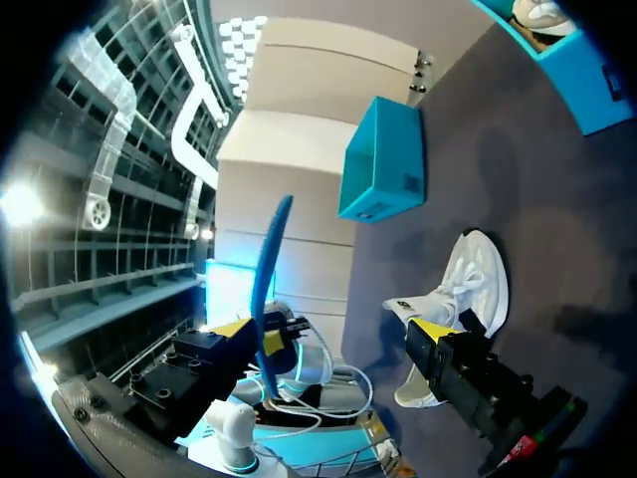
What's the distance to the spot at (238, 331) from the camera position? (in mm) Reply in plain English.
Along the camera's viewing axis, the spot at (238, 331) is 90 mm out.
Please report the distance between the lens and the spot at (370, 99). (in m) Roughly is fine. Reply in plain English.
The range from the camera to the spot at (370, 99) is 1.81 m.
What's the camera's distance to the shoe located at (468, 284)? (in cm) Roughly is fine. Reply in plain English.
From where the picture was taken, the shoe located at (468, 284) is about 23 cm away.
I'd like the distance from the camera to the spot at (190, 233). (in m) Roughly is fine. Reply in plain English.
The range from the camera to the spot at (190, 233) is 5.73 m.
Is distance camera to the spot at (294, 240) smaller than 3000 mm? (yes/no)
yes
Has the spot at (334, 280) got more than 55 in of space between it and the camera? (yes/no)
yes
